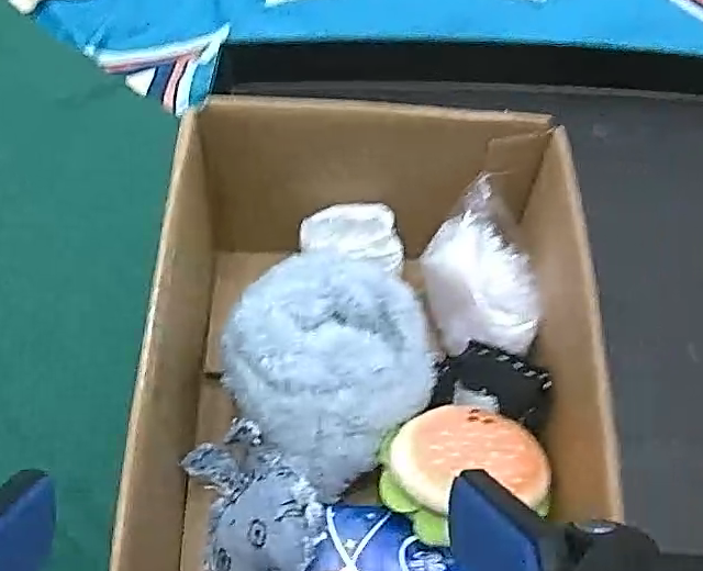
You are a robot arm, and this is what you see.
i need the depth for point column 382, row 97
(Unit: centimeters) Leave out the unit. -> 42.9
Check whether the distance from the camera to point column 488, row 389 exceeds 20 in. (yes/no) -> no
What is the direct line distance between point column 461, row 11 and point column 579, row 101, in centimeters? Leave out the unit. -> 10.0
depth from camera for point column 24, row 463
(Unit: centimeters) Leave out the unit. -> 31.7
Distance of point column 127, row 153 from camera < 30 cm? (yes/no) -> no
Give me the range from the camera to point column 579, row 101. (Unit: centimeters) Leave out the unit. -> 43.0
